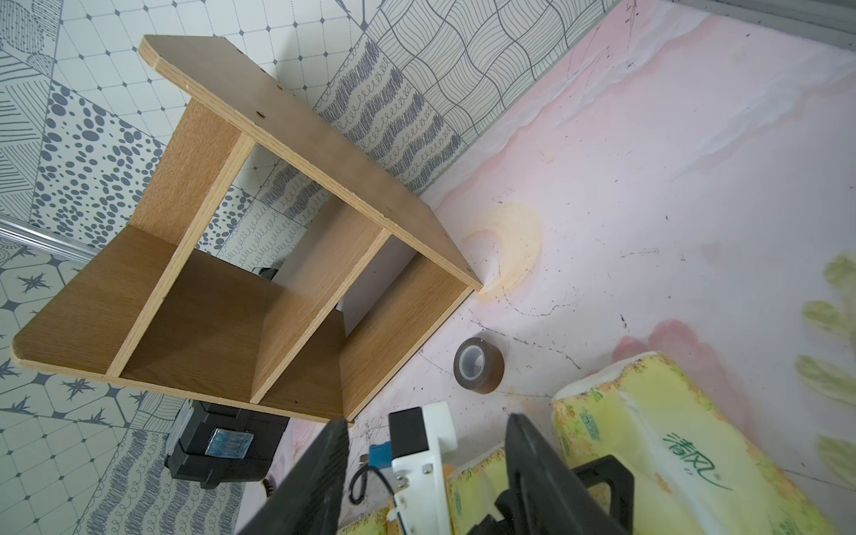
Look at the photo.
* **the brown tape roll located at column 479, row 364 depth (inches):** 14
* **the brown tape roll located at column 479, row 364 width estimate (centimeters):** 6
